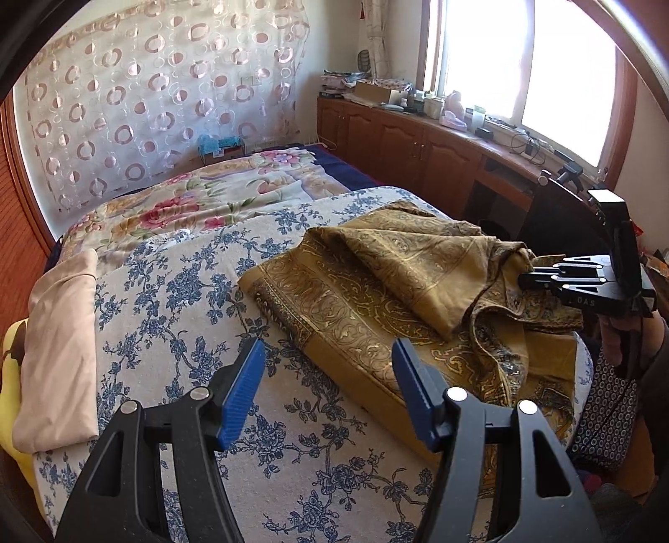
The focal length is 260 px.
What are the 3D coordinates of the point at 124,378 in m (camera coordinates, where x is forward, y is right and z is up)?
(0.182, -0.202, -0.097)

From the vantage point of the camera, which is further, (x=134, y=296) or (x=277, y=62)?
(x=277, y=62)

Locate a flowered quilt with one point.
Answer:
(218, 196)

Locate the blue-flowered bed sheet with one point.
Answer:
(188, 292)

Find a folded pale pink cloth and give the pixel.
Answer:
[58, 334]

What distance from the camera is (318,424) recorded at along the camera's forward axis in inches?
6.86

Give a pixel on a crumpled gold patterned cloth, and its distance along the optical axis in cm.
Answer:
(376, 272), 24.8 cm

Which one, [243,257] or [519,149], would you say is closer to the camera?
[243,257]

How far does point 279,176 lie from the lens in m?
1.085

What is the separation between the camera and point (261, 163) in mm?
1179

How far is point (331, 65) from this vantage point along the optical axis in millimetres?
1639

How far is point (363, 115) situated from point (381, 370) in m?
1.854

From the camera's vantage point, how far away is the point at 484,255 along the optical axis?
0.853 ft

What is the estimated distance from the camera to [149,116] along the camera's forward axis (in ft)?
3.857

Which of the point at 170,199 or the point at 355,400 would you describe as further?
the point at 170,199

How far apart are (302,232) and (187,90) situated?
1813 mm

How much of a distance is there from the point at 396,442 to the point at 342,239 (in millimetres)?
198

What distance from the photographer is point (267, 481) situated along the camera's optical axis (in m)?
0.140

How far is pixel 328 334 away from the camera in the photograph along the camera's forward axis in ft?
0.658

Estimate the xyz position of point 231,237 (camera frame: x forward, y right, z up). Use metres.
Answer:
(0.334, -0.132, 0.059)

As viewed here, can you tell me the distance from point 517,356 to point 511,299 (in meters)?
0.080
